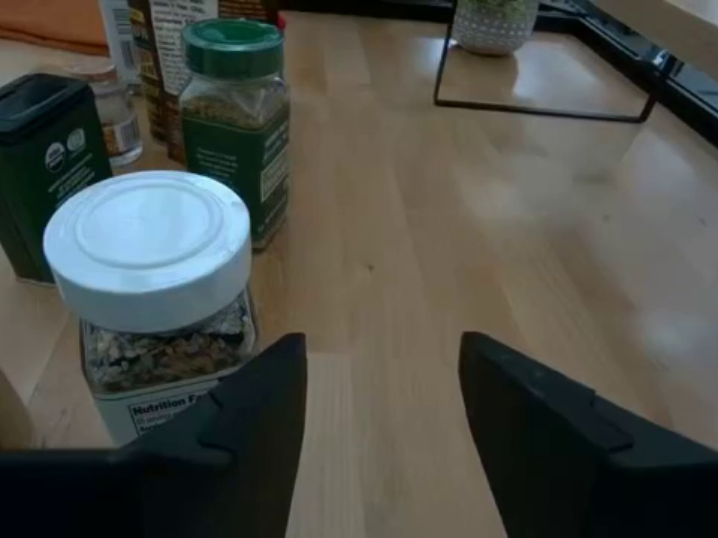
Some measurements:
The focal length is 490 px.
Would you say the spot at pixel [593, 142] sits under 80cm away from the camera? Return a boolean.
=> true
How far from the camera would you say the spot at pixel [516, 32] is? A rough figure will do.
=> 55cm
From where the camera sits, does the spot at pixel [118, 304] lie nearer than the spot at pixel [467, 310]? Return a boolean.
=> true
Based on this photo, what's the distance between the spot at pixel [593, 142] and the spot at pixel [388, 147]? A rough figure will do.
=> 19cm
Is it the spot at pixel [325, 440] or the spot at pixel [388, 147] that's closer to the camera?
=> the spot at pixel [325, 440]
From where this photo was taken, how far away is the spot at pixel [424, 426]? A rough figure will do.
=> 20cm
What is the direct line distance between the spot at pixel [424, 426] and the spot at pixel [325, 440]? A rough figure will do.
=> 4cm
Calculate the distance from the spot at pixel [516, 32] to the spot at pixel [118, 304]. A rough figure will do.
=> 57cm
